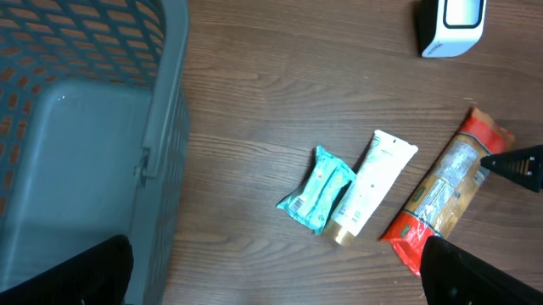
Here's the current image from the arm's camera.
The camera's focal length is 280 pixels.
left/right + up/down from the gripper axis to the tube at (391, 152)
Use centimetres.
Right: 19.9 cm, down: 13.0 cm.
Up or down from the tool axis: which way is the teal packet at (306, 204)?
Down.
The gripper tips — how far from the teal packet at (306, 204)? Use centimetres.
35.5 cm.
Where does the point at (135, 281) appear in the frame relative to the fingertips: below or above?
Below.
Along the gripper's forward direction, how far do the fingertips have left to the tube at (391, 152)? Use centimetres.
34.5 cm.
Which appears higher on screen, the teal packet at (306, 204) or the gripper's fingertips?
The teal packet at (306, 204).
